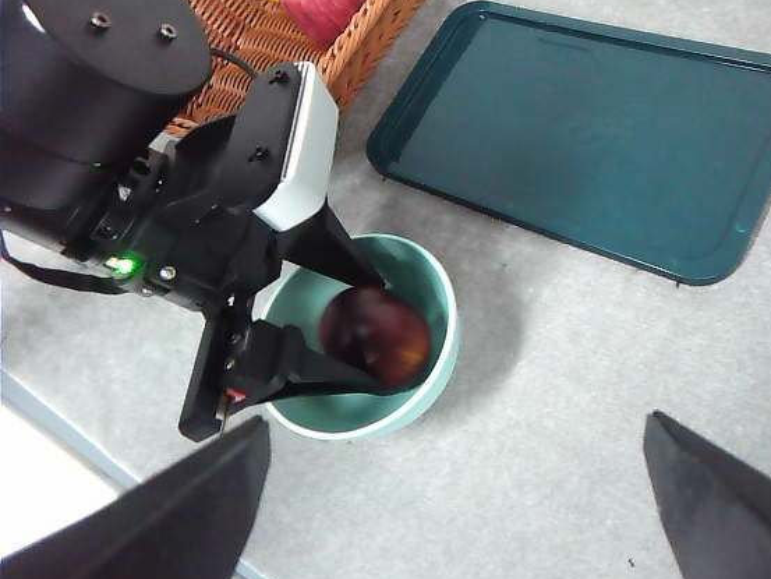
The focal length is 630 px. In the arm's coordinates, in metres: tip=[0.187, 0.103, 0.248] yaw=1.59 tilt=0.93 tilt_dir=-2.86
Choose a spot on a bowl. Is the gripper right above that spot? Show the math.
Bowl: pixel (442, 300)
Going straight down, the gripper lands at: (602, 558)
Gap right in the picture ≈ -0.066 m
Gap up in the picture ≈ 0.123 m
Picture right, in the arm's axes = (cos(yaw), sin(yaw)) = (cos(1.59), sin(1.59)) = (-0.019, 1.000)
Picture up, in the arm's axes = (-sin(yaw), cos(yaw)) = (-1.000, -0.019)
Move = gap right × picture right + gap up × picture up = -0.066 × (-0.019, 1.000) + 0.123 × (-1.000, -0.019) = (-0.122, -0.068) m
Target = tip + move = (0.187, 0.103) + (-0.122, -0.068) = (0.065, 0.035) m
Length of the move = √((-0.122)² + (-0.068)²) = 0.140 m
Lined up (within 0.02 m)? 0.140 ≥ 0.02, so no
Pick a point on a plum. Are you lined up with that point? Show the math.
Plum: pixel (375, 336)
Going straight down, the gripper lands at: (602, 558)
Gap right in the picture ≈ -0.099 m
Gap up in the picture ≈ 0.102 m
Picture right, in the arm's axes = (cos(yaw), sin(yaw)) = (cos(1.59), sin(1.59)) = (-0.019, 1.000)
Picture up, in the arm's axes = (-sin(yaw), cos(yaw)) = (-1.000, -0.019)
Move = gap right × picture right + gap up × picture up = -0.099 × (-0.019, 1.000) + 0.102 × (-1.000, -0.019) = (-0.100, -0.101) m
Target = tip + move = (0.187, 0.103) + (-0.100, -0.101) = (0.087, 0.002) m
Length of the move = √((-0.100)² + (-0.101)²) = 0.142 m
Lined up (within 0.02 m)? 0.142 ≥ 0.02, so no
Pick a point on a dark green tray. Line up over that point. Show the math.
Dark green tray: pixel (598, 133)
Going straight down, the gripper lands at: (602, 558)
Gap right in the picture ≈ 0.025 m
Gap up in the picture ≈ 0.254 m
Picture right, in the arm's axes = (cos(yaw), sin(yaw)) = (cos(1.59), sin(1.59)) = (-0.019, 1.000)
Picture up, in the arm's axes = (-sin(yaw), cos(yaw)) = (-1.000, -0.019)
Move = gap right × picture right + gap up × picture up = 0.025 × (-0.019, 1.000) + 0.254 × (-1.000, -0.019) = (-0.254, 0.020) m
Target = tip + move = (0.187, 0.103) + (-0.254, 0.020) = (-0.067, 0.123) m
Length of the move = √((-0.254)² + 0.020²) = 0.255 m
Lined up to begin with (within 0.02 m)? 0.255 ≥ 0.02, so no
